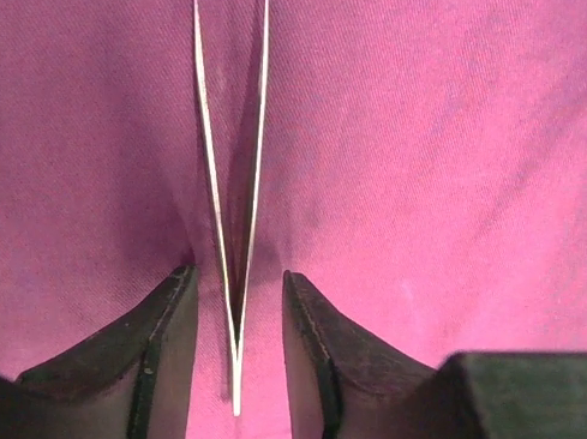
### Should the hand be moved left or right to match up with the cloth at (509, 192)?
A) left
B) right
B

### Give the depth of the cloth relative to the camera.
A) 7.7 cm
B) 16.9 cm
B

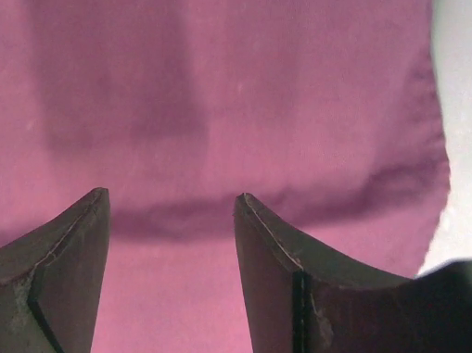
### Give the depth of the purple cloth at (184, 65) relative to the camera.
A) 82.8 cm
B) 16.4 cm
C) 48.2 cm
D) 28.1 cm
B

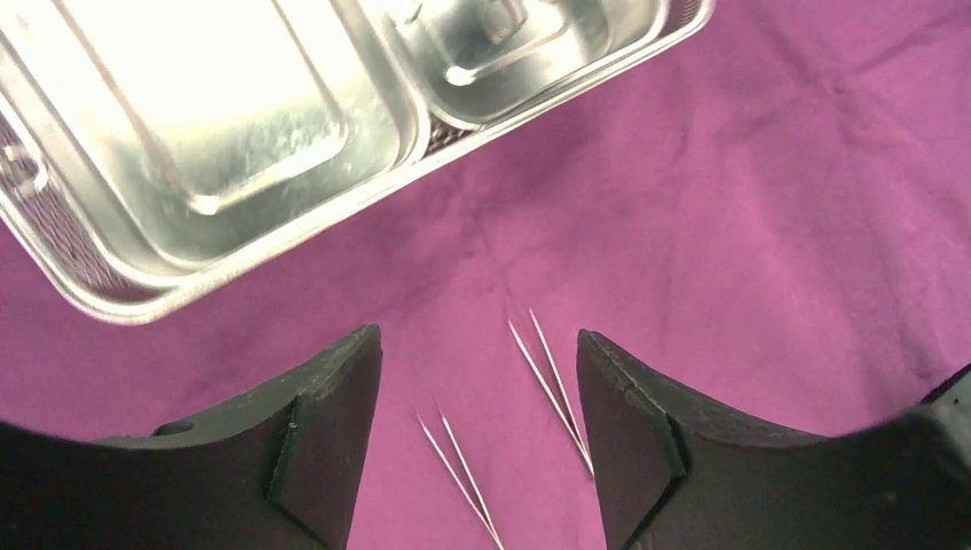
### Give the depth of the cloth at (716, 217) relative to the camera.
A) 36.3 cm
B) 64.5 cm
A

